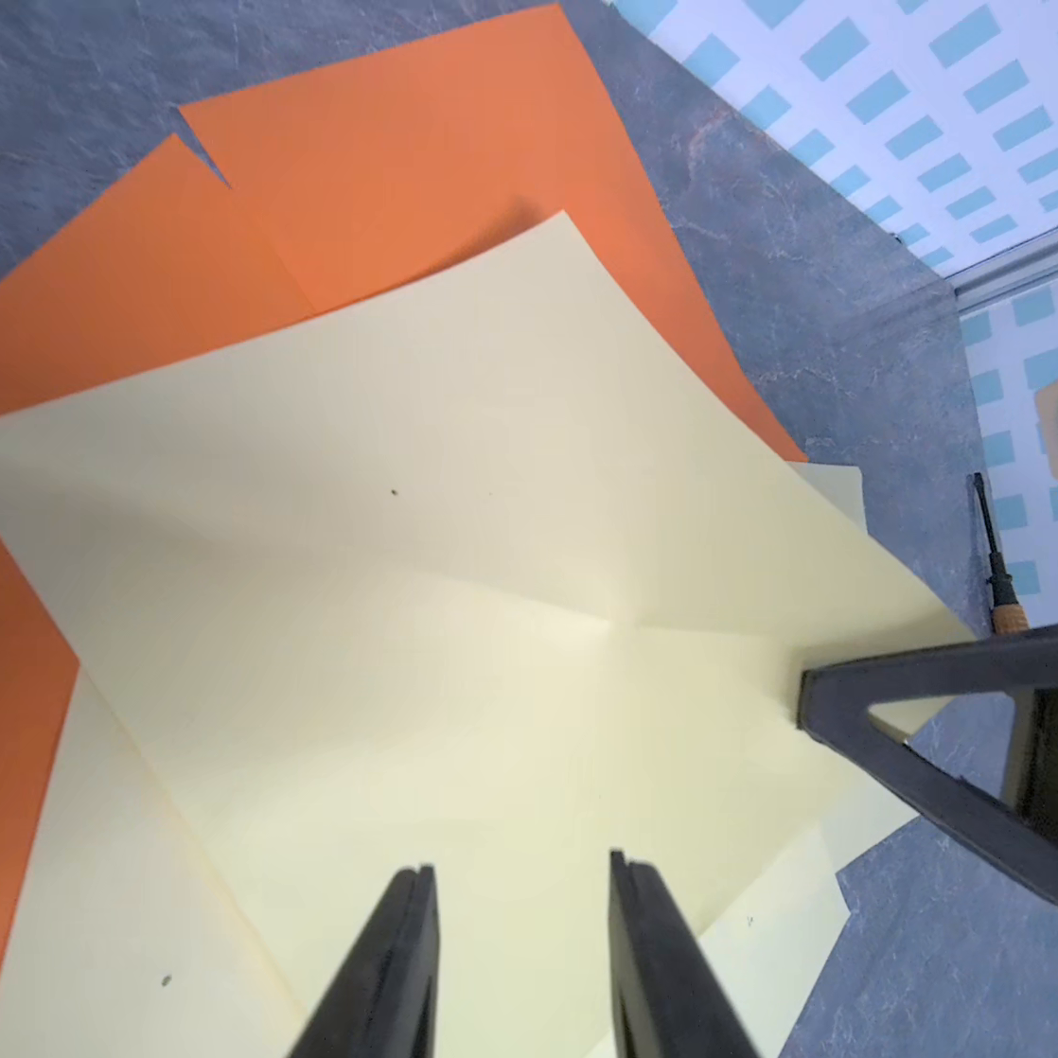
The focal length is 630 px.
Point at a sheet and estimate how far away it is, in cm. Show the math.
Location: (457, 664)
Edge pixels: (192, 360), (723, 909)
Apparent size = √((723 − 192)² + (909 − 360)²) = 764 px
Real size ≈ 25.2 cm
Distance from the camera = focal length × real size / apparent size = 630 × 25.2 / 764 = 20.8 cm
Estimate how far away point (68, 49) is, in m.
0.15
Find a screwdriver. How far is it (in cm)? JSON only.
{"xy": [1006, 608], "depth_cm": 50.0}
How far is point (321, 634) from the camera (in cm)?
16.8
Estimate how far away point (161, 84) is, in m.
0.17
